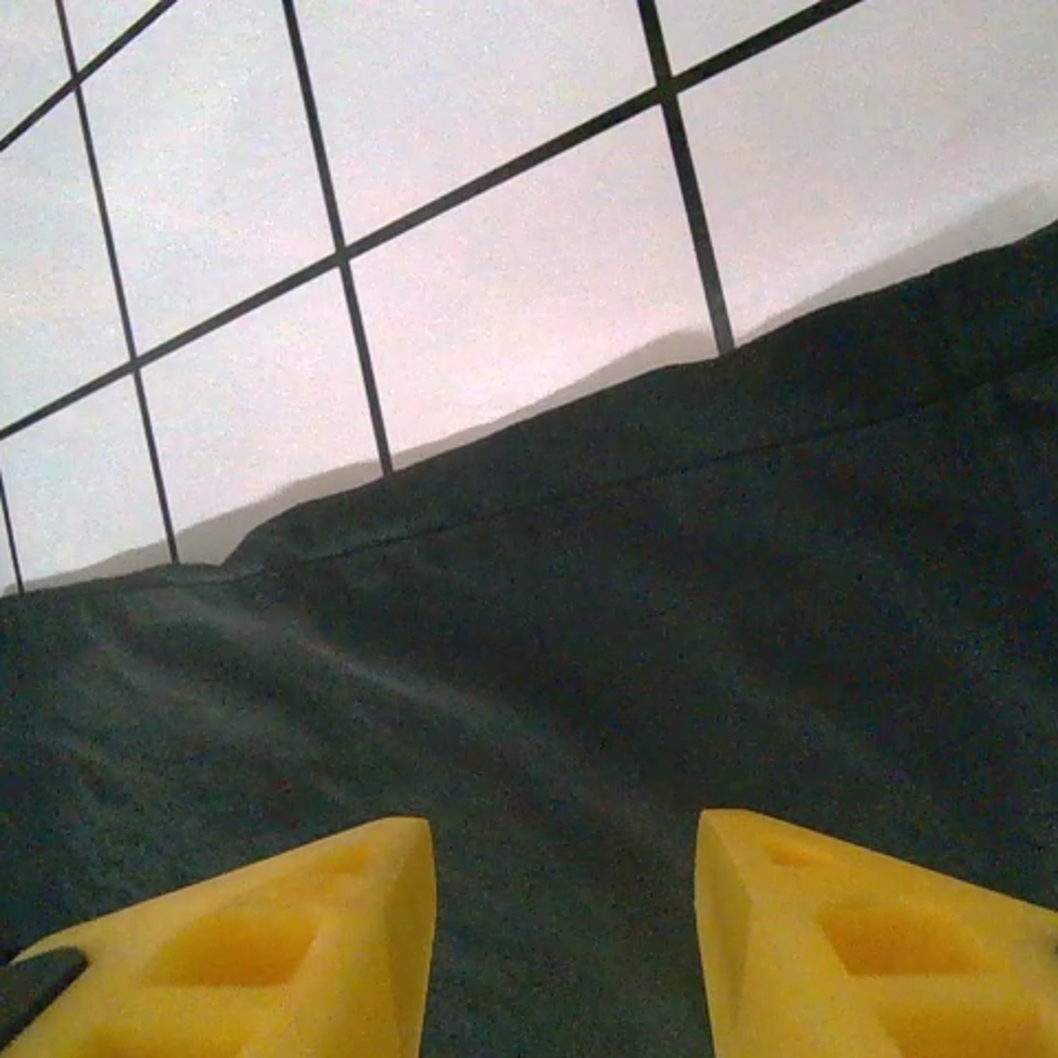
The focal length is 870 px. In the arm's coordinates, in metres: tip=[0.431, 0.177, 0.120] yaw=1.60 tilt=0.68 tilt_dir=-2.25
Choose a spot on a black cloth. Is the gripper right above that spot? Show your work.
Black cloth: pixel (858, 578)
Spot straight below the gripper: (823, 682)
Offset right in the image ≈ 0.007 m
Offset up in the image ≈ 0.022 m
Image right, in the arm's axes = (cos(yaw), sin(yaw)) = (cos(1.60), sin(1.60)) = (-0.029, 1.000)
Image up, in the arm's axes = (-sin(yaw), cos(yaw)) = (-1.000, -0.029)
Move = offset right · image right + offset up · image up = 0.007 · (-0.029, 1.000) + 0.022 · (-1.000, -0.029) = (-0.022, 0.006) m
Goal = tip + move = (0.431, 0.177) + (-0.022, 0.006) = (0.409, 0.183) m
Length of the move = √((-0.022)² + 0.006²) = 0.023 m
Lined up (within 0.02 m)? 0.023 ≥ 0.02, so no
